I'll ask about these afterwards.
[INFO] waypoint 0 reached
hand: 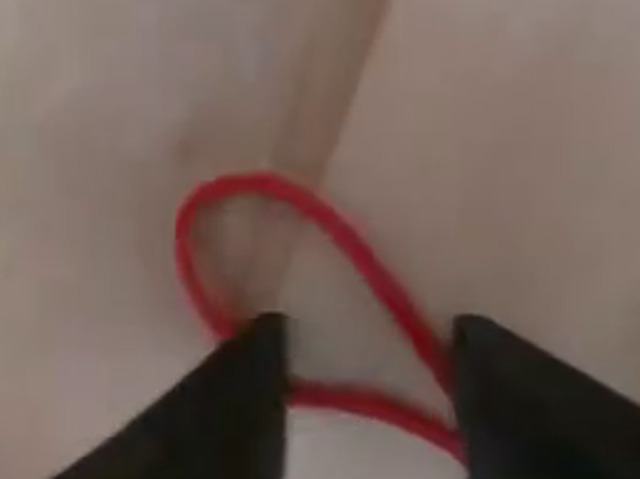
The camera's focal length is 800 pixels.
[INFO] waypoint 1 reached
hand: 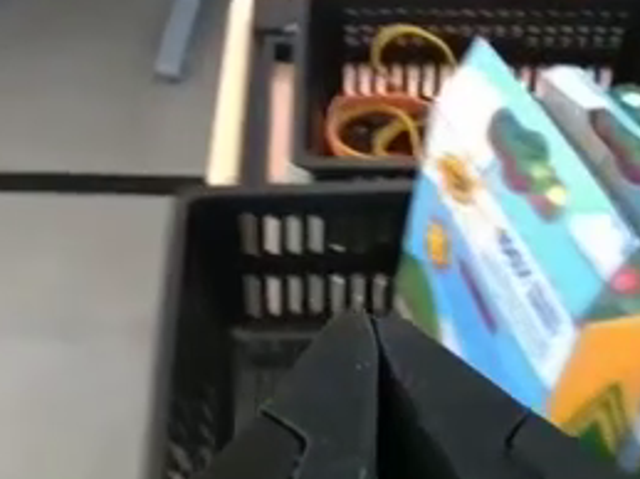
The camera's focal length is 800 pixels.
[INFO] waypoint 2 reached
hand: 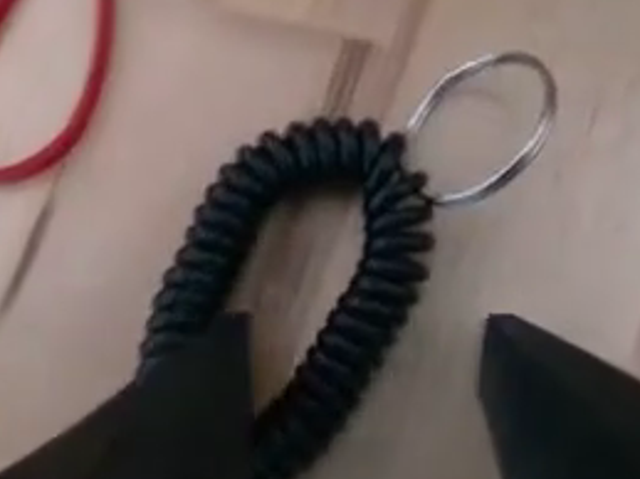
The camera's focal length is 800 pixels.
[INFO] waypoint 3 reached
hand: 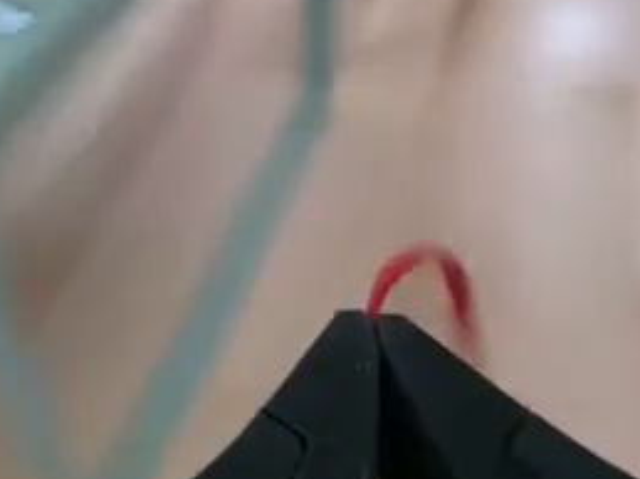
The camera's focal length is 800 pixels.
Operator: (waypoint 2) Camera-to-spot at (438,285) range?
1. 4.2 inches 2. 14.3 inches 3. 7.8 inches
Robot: 1
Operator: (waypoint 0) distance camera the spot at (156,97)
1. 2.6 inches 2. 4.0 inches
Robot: 2
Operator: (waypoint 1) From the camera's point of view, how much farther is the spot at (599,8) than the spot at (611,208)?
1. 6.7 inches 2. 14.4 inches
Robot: 1
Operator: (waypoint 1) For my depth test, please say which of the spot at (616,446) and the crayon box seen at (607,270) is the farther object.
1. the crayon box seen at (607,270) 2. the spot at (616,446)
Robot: 2
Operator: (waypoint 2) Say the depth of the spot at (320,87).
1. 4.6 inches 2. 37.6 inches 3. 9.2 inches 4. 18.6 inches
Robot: 1
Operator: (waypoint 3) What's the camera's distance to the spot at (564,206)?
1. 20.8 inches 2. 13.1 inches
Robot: 2
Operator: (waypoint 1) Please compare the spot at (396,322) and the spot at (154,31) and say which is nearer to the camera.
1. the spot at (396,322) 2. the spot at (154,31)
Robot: 1
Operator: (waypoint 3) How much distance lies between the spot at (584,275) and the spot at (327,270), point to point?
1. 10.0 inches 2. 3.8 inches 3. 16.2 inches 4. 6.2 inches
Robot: 2
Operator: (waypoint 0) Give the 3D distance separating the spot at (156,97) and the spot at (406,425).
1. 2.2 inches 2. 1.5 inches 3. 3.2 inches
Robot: 1
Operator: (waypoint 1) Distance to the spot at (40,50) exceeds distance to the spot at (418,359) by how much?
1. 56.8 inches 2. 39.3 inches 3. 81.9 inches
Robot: 3
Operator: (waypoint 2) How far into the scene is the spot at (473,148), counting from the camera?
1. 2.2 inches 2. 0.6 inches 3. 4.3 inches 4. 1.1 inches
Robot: 3
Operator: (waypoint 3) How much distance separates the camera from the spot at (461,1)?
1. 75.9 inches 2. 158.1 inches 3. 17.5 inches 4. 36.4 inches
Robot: 3
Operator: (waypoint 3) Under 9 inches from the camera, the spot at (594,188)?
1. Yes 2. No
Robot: 2
